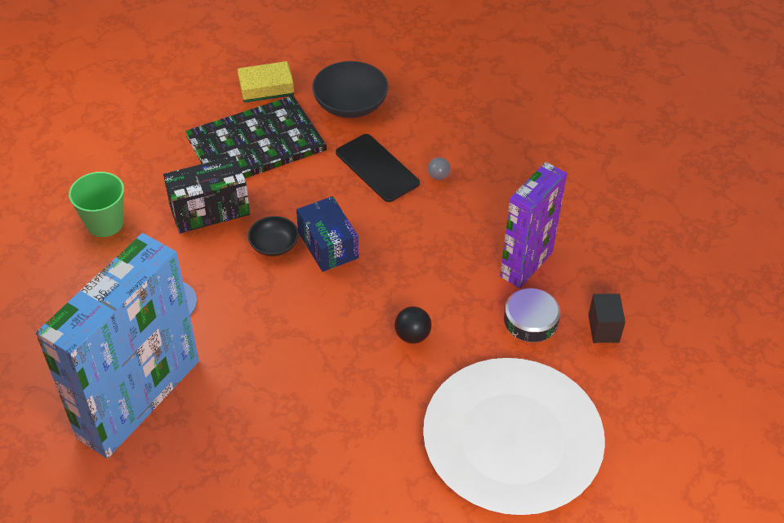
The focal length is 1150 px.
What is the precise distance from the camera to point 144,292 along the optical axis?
1.52m

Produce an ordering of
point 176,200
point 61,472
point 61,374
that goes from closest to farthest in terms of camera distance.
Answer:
point 61,374 < point 61,472 < point 176,200

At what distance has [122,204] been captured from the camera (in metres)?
1.87

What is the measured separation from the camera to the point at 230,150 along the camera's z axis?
200.9cm

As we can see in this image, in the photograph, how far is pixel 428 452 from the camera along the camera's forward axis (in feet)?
5.32

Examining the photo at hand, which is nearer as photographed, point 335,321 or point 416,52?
point 335,321

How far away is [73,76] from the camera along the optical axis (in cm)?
214.9

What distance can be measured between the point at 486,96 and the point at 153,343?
0.84 metres

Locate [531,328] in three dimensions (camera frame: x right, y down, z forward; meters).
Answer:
(0.212, 0.102, 1.743)

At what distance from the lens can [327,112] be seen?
2.09 metres

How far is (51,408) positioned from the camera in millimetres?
1683

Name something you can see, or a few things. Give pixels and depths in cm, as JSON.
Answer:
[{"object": "sponge", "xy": [265, 82], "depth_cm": 209.5}]

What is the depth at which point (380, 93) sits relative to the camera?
2.10 meters

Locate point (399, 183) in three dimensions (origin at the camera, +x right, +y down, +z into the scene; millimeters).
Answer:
(13, -134, 1970)

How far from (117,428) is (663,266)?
0.90 metres

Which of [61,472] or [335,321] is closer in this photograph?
[61,472]

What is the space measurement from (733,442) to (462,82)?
852 mm

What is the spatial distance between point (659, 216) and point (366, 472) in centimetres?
69.3
